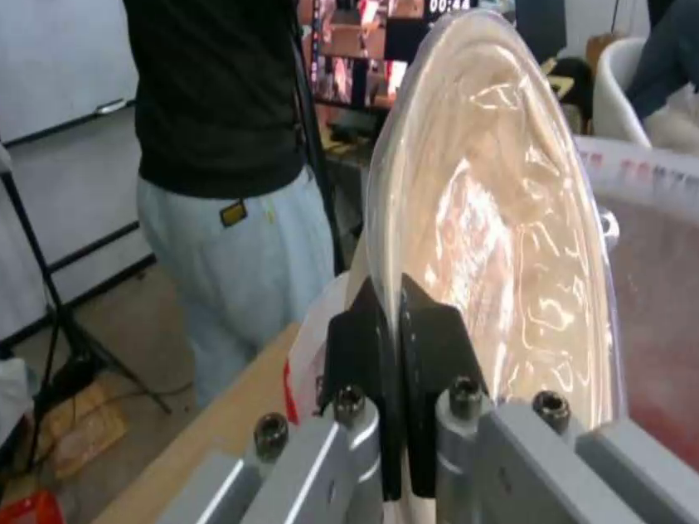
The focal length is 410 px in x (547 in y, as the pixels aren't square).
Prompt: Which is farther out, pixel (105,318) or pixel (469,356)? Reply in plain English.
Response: Pixel (105,318) is deeper.

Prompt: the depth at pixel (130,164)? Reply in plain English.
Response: About 2198 mm from the camera.

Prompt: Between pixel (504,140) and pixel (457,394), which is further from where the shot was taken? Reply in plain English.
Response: Looks like pixel (504,140).

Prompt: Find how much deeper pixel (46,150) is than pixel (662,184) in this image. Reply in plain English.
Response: Roughly 1647 mm farther from the camera.

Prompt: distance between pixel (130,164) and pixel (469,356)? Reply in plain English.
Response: Around 2462 mm, point to point.

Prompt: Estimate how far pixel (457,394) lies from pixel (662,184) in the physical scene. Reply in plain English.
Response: 295 mm or so.

